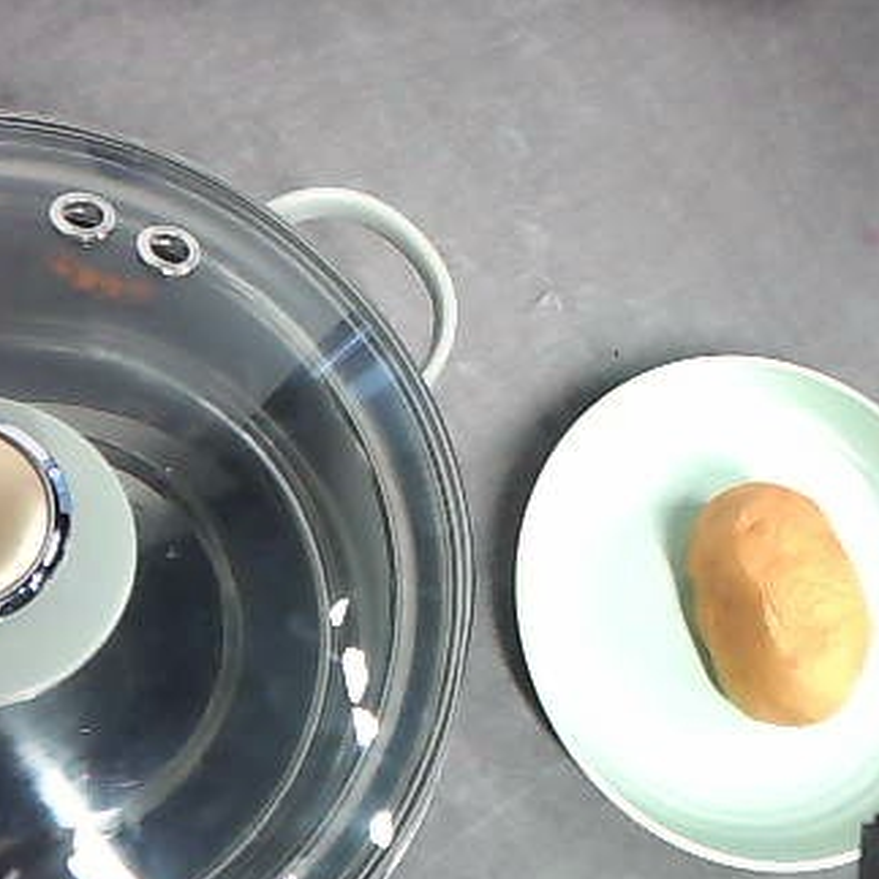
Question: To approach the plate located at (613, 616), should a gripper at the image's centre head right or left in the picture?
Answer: Right.

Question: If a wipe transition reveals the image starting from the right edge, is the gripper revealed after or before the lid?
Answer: Before.

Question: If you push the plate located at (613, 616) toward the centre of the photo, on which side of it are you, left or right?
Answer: Right.

